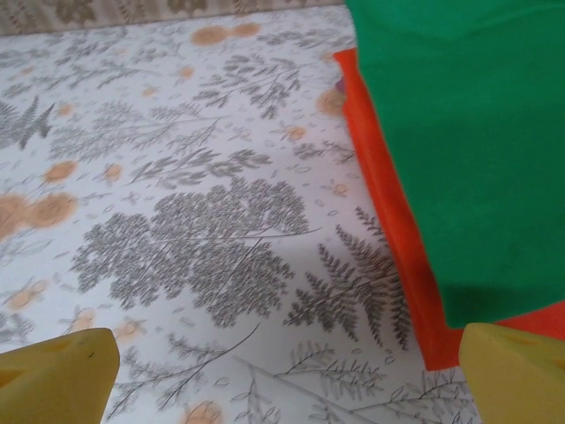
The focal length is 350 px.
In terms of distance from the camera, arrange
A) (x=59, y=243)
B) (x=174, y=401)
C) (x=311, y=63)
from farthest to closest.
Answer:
(x=311, y=63), (x=59, y=243), (x=174, y=401)

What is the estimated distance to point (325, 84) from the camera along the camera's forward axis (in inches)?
12.14

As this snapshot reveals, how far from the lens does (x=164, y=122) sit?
296 mm

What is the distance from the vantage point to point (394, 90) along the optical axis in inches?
6.66

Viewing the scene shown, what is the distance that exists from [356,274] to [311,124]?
0.133m

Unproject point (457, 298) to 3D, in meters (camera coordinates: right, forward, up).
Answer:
(0.067, 0.133, -0.034)

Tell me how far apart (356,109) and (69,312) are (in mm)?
211

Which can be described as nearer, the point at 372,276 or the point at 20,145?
the point at 372,276

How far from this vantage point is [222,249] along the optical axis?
221mm

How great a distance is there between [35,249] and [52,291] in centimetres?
3.8

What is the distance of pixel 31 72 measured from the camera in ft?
1.171

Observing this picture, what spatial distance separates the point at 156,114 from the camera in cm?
30.2

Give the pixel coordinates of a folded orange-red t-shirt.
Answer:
(388, 221)

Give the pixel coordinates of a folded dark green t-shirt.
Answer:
(459,141)

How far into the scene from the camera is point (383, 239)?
0.708ft

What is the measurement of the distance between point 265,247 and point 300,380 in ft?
0.262

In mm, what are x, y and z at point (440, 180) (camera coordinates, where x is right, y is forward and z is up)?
(66, 146, 13)

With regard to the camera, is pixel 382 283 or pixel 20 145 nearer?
pixel 382 283

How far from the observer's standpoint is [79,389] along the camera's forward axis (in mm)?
78
